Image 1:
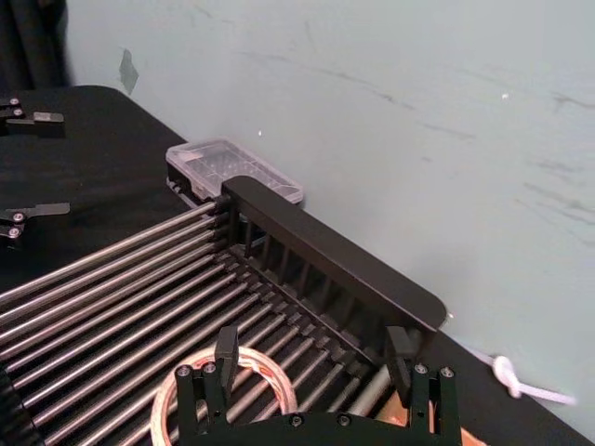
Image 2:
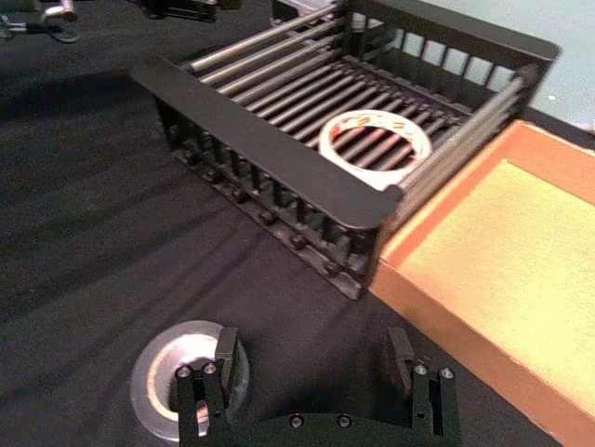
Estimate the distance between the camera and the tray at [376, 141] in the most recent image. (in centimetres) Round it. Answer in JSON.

{"result_cm": 34}

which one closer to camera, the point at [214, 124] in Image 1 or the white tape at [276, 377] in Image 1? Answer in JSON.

{"result": "white tape at [276, 377] in Image 1"}

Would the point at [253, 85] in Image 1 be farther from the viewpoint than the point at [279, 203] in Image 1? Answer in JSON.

{"result": true}

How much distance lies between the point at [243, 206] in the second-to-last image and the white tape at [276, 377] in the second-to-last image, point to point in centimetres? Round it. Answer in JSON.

{"result_cm": 14}

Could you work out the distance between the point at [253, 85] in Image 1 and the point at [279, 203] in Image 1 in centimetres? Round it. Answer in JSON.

{"result_cm": 18}

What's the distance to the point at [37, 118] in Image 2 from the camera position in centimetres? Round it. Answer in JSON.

{"result_cm": 37}

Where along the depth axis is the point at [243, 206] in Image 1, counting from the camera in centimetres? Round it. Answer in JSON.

{"result_cm": 32}

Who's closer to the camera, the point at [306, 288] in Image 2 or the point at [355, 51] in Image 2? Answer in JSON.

{"result": "point at [306, 288] in Image 2"}

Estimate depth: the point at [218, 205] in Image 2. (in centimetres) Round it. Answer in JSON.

{"result_cm": 30}

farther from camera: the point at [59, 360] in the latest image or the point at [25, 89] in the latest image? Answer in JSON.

{"result": "point at [25, 89] in the latest image"}

